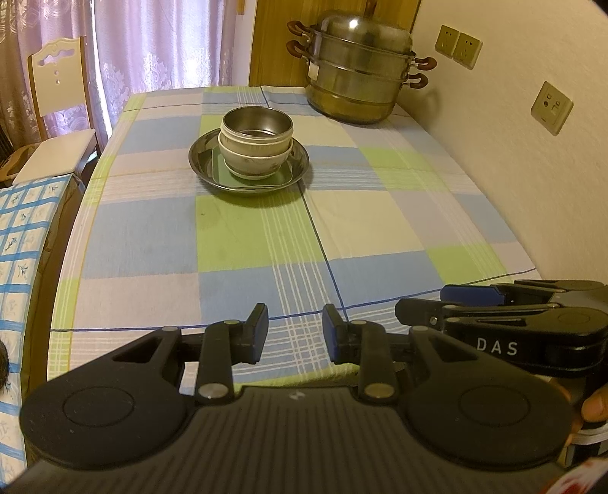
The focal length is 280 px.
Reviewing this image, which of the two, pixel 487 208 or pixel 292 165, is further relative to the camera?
pixel 487 208

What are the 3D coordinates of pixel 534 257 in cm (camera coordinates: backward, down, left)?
(-46.5, 4.0, -52.9)

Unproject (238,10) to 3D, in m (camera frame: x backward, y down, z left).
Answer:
(-0.842, -0.917, 0.235)

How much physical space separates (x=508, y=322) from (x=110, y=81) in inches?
76.33

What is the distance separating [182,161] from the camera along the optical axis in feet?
1.613

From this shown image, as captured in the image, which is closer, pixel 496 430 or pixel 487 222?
pixel 496 430

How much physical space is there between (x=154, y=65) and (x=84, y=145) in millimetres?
640

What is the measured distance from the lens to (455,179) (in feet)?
2.003

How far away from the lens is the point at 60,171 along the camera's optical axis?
87.8 centimetres

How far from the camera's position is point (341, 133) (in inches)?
25.42

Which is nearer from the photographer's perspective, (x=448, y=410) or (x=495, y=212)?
(x=448, y=410)

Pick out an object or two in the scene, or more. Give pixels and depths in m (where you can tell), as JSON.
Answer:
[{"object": "white floral bowl", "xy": [252, 162], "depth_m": 0.422}, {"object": "steel bowl", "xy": [257, 125], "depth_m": 0.472}, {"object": "white chair", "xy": [56, 114]}, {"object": "green square plate", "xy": [281, 179]}, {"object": "round steel plate", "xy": [296, 167], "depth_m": 0.499}, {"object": "large stacked steel steamer pot", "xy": [355, 72], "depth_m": 0.568}]

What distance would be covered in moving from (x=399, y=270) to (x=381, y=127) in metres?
0.477

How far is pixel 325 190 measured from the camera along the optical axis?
49.6 cm

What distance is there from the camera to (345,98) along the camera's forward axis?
625mm

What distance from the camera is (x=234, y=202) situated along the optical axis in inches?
17.46

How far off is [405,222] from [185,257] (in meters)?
0.365

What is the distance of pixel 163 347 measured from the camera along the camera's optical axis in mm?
76
